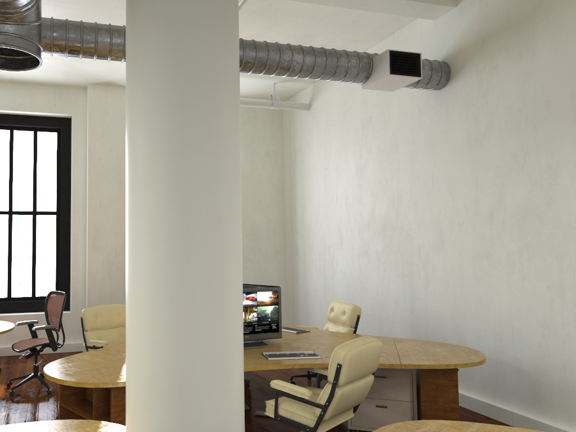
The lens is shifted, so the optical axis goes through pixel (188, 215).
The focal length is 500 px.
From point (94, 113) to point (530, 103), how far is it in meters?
6.05

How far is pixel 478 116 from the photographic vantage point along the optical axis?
514 cm

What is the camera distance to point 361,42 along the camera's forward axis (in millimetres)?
6721

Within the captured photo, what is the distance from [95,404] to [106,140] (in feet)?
17.3

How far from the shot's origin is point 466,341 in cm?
527

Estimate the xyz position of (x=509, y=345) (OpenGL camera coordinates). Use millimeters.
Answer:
(3073, -1241, -4775)

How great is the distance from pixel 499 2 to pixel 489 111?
1.05m

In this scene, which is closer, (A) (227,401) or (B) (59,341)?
(A) (227,401)

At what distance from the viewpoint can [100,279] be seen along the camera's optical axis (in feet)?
26.8

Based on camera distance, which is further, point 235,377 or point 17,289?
point 17,289

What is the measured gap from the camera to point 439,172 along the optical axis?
5662mm

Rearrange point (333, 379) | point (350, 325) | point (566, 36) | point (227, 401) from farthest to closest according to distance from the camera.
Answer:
point (350, 325), point (566, 36), point (333, 379), point (227, 401)

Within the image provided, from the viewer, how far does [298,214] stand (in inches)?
348

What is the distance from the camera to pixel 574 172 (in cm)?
420

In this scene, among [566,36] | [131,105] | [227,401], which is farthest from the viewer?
[566,36]

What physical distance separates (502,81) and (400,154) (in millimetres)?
1570

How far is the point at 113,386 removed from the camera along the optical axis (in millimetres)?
3586

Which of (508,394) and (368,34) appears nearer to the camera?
(508,394)

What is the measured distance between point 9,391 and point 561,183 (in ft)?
20.0

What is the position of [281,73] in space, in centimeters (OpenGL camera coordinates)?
(95, 145, -510)

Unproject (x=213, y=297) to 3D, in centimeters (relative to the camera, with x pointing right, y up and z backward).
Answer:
(10, -33, -200)

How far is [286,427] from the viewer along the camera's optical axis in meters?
4.71

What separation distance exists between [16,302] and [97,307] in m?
2.92
